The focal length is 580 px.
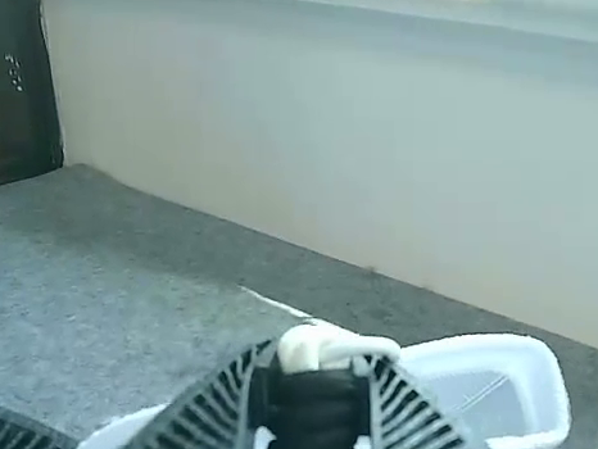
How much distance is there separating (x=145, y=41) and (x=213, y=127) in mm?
113

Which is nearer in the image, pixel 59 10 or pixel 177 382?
pixel 177 382

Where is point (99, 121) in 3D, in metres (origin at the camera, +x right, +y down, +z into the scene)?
(-0.233, -0.121, 0.713)

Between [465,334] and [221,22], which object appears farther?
[221,22]

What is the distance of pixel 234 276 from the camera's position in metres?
0.582

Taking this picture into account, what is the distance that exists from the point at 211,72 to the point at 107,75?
14.9 cm

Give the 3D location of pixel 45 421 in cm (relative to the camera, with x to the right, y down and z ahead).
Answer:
(-16.6, 13.0, 39.6)

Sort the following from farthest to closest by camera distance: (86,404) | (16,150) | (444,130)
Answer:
(16,150) → (444,130) → (86,404)

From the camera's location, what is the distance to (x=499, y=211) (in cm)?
48.6

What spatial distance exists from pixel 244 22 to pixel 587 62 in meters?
0.306

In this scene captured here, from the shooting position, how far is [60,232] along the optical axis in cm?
65.9

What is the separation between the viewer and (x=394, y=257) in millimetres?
561

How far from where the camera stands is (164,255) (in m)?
0.616

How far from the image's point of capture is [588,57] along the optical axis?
0.409 meters

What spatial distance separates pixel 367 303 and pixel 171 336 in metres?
0.178

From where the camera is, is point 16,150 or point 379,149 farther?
point 16,150

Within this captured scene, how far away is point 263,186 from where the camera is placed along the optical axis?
2.025ft

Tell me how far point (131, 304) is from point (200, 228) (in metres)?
0.164

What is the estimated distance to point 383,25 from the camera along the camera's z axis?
47.9 cm

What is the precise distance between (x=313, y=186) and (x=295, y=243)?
0.240ft

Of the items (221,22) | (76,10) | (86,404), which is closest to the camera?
(86,404)

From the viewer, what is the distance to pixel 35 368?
45.0 cm

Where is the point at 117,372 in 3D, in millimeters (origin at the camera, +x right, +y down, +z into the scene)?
(-135, 111, 445)
